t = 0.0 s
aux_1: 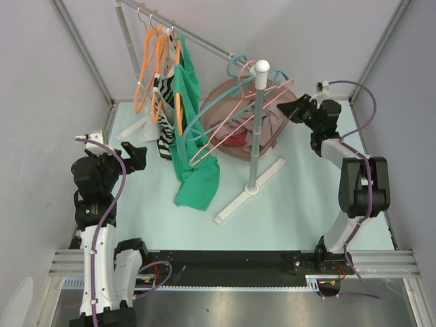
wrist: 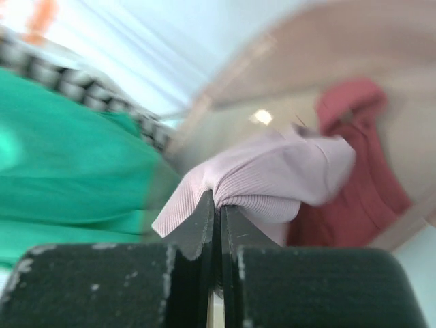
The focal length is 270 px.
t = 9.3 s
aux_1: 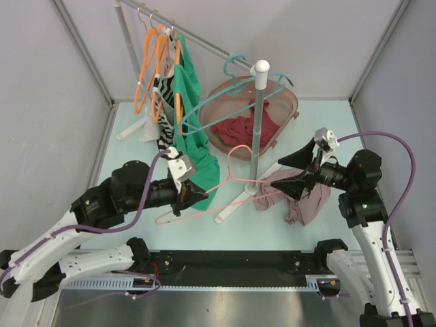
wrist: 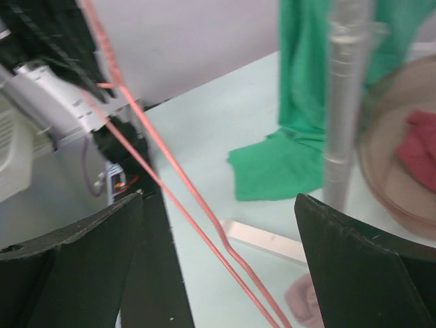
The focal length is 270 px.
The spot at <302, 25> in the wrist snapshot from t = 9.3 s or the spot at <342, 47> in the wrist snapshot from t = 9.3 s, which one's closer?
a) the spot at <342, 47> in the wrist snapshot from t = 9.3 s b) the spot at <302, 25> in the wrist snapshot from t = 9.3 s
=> a
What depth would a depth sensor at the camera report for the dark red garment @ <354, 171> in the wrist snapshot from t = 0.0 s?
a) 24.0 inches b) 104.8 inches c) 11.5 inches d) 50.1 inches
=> c
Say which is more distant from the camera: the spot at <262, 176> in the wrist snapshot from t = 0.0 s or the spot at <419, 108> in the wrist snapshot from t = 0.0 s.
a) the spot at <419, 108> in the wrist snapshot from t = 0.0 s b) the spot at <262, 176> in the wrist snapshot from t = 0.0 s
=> a
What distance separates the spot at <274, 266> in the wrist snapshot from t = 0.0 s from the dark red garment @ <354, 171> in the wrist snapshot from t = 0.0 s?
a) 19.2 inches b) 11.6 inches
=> b
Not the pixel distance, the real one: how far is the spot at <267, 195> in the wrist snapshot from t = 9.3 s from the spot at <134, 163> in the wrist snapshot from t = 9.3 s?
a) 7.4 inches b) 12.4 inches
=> b
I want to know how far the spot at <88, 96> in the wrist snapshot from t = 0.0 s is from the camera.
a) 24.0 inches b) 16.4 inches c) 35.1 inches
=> b
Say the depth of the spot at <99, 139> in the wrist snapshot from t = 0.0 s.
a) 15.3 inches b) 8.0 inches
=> a
